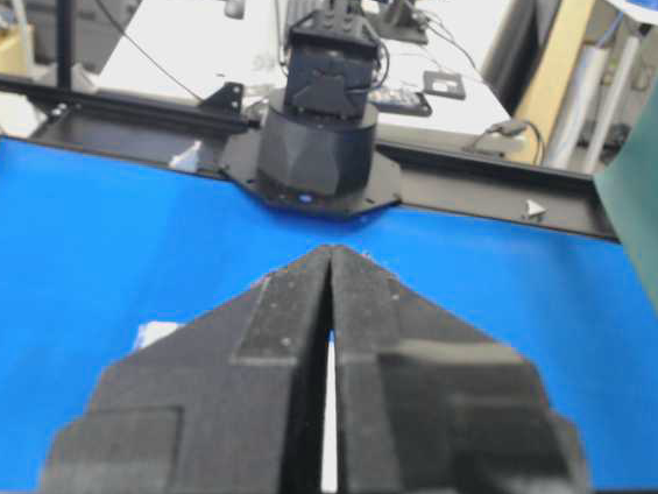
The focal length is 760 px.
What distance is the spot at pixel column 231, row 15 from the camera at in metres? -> 1.353 m from the camera.
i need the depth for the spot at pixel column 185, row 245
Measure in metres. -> Somewhere near 0.695 m.
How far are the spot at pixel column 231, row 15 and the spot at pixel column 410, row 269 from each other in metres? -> ~0.809 m
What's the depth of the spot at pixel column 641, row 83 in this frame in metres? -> 3.031 m, roughly.
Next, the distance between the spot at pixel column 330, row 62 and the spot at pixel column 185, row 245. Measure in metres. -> ~0.217 m
